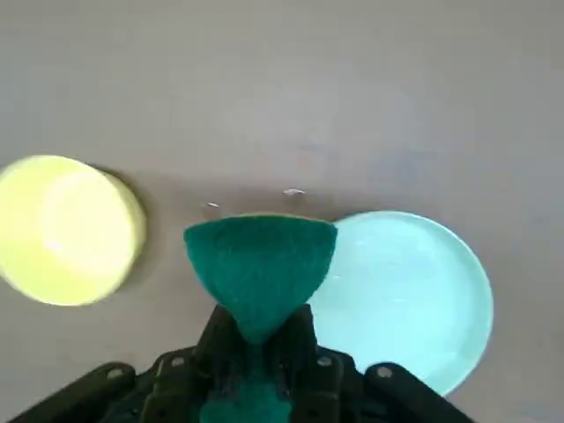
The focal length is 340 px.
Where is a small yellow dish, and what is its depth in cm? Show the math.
Position in the image: (73, 222)
Edge pixels: (72, 159), (72, 305)
Size in the image = 305 - 159 = 146 px
True size ≈ 11.7 cm
Distance = focal length · true size / size in the image = 340 · 11.7 / 146 = 27.2 cm
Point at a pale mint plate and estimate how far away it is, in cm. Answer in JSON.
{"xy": [404, 299], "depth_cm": 30.4}
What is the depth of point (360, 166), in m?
0.292
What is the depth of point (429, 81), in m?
0.279
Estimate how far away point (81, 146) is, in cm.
29.8
